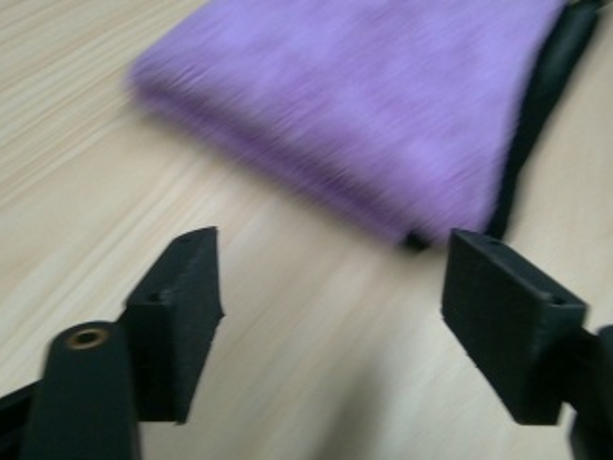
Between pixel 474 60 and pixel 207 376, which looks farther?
pixel 474 60

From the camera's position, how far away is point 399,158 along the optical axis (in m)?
0.163

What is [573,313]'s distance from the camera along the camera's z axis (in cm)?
6.8

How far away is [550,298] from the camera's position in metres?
0.070

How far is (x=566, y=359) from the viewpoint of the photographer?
70 mm

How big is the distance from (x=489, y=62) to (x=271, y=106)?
114mm

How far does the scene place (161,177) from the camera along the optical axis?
16.6cm

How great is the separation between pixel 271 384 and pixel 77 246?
0.084 meters

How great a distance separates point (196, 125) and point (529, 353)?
15.1 cm

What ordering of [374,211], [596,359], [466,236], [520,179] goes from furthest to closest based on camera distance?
[520,179] → [374,211] → [466,236] → [596,359]

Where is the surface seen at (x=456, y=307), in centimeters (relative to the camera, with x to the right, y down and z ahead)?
(3.5, 1.8, 9.6)

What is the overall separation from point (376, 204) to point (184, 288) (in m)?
0.096

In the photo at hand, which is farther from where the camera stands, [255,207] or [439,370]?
[255,207]

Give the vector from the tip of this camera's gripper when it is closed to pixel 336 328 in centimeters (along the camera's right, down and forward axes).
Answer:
(0.2, 2.7, 2.7)

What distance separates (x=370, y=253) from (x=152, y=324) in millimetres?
102

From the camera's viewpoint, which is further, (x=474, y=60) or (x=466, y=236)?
(x=474, y=60)

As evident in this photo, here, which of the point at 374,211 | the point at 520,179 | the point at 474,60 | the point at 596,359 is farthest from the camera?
the point at 474,60

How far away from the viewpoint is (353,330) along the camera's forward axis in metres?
0.139

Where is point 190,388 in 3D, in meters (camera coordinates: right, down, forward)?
(-0.021, 0.029, 0.076)

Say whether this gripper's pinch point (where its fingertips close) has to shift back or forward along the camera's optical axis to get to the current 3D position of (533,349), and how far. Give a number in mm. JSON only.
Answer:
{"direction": "back", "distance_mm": 42}

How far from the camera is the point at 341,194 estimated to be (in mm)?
160

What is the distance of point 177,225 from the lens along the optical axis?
0.506ft

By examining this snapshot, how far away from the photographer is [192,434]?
0.388 ft

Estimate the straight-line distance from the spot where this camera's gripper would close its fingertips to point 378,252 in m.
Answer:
0.048

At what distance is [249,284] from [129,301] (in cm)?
7.8

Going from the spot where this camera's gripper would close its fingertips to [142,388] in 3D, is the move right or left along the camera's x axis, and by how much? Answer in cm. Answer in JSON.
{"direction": "left", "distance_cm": 3.5}

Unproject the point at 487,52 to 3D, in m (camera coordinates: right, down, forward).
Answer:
(0.091, -0.089, 0.209)
